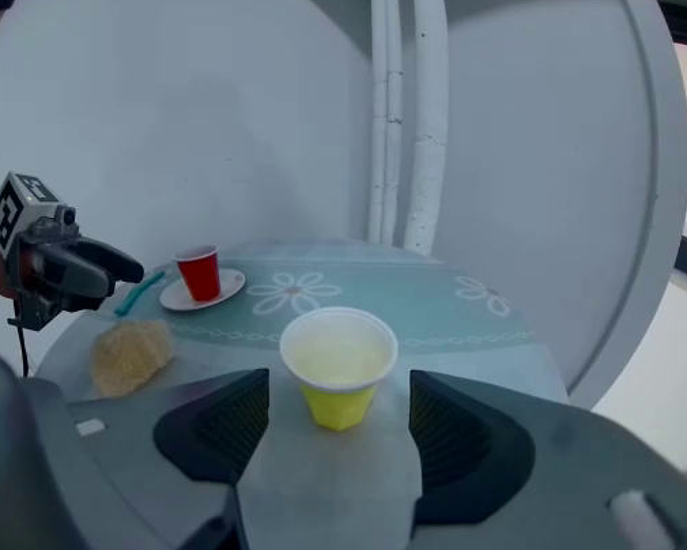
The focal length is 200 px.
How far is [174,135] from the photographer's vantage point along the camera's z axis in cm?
49.3

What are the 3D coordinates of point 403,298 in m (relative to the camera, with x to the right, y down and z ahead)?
(0.099, 0.040, 0.332)

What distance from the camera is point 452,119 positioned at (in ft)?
1.825

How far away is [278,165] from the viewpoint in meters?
0.735

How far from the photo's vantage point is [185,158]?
546 mm

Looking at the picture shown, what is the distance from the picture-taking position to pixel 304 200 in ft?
2.782

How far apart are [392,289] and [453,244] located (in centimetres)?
47.1

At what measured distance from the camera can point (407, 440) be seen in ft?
0.435

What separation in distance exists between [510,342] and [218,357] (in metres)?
0.369

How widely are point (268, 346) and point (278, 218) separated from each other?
694 mm

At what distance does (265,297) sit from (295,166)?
663 millimetres

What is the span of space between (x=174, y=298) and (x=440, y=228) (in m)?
0.807

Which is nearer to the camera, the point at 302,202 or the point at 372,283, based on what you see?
the point at 372,283

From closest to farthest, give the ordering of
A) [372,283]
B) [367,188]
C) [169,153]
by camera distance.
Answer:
[372,283], [169,153], [367,188]

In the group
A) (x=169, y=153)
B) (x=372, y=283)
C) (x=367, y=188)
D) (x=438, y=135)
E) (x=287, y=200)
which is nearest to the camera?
(x=372, y=283)

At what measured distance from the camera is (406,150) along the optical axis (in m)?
0.545

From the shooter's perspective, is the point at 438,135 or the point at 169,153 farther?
the point at 169,153

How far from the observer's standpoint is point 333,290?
14.02 inches

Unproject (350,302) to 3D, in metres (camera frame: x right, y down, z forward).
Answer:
(0.011, 0.044, 0.319)

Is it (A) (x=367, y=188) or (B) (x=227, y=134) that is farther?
(A) (x=367, y=188)

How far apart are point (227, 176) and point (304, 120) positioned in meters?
0.385

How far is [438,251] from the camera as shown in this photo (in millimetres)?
736

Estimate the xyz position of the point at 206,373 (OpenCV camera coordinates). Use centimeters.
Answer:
(-14.5, 10.5, 18.0)
